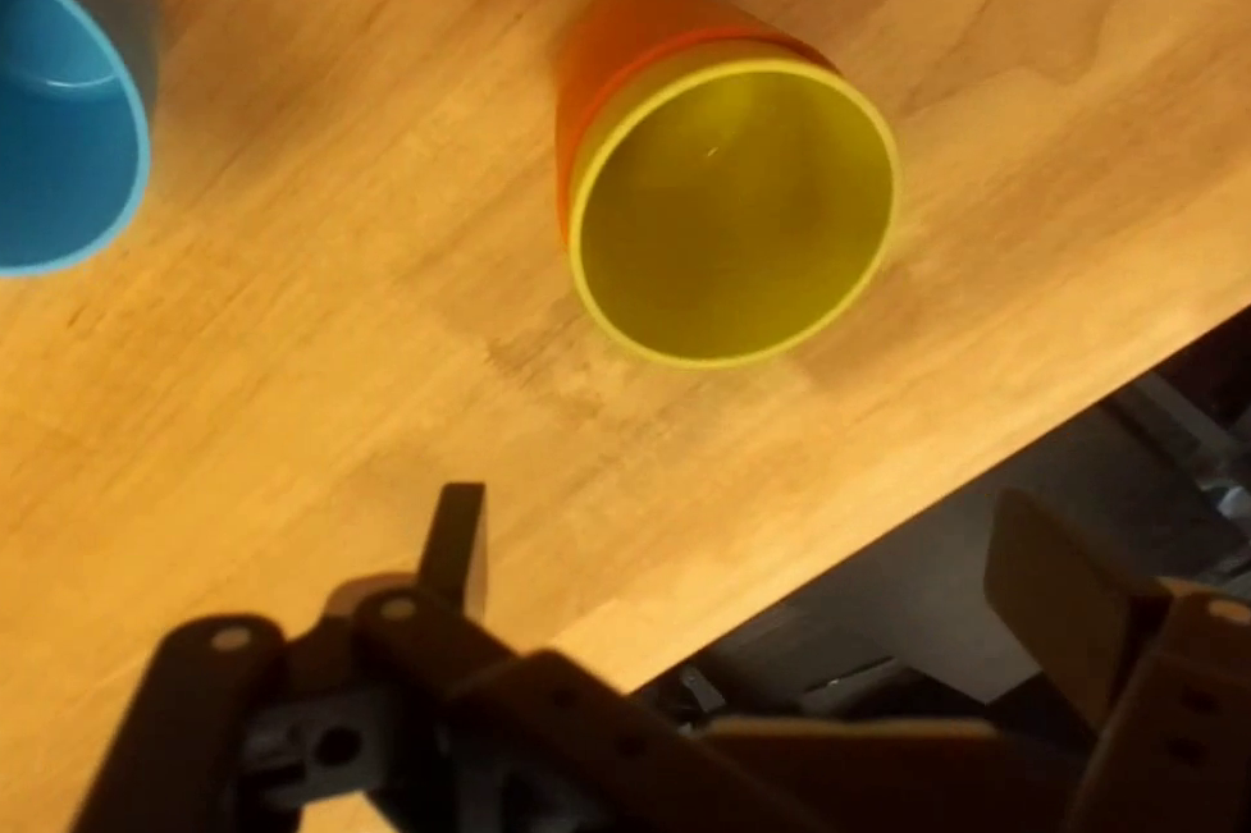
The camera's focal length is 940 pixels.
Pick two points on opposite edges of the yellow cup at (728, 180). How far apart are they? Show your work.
Real size: about 7.7 cm
Endpoints: (705, 42), (759, 359)
Size in the image = sqrt((759 - 705)^2 + (359 - 42)^2) = 322 px
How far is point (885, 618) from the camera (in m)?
0.99
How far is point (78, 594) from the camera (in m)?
0.41
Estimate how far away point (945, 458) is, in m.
0.43
